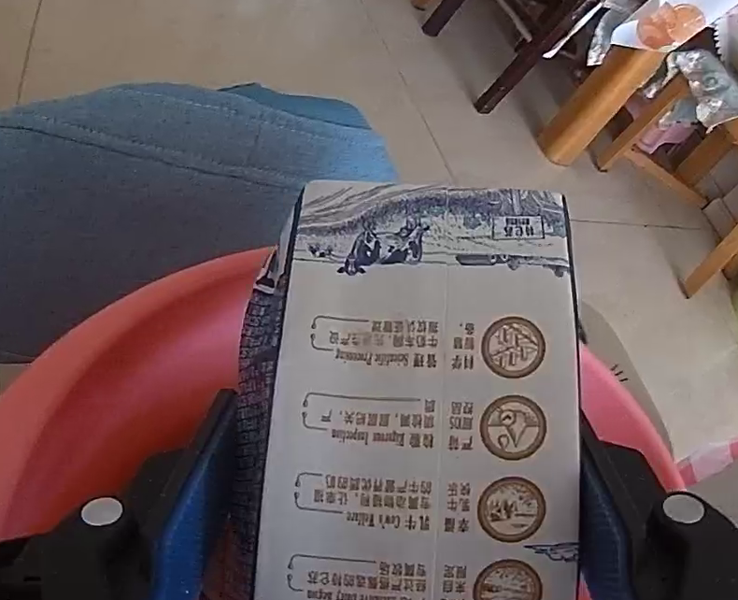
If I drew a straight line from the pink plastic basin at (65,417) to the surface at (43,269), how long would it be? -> 0.106 m
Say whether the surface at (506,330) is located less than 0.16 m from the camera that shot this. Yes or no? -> Yes
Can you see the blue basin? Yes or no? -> No
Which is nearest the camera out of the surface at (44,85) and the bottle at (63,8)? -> This image doesn't seem to have a bottle in it.
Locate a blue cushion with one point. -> (121,201)
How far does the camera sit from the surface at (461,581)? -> 0.083 m
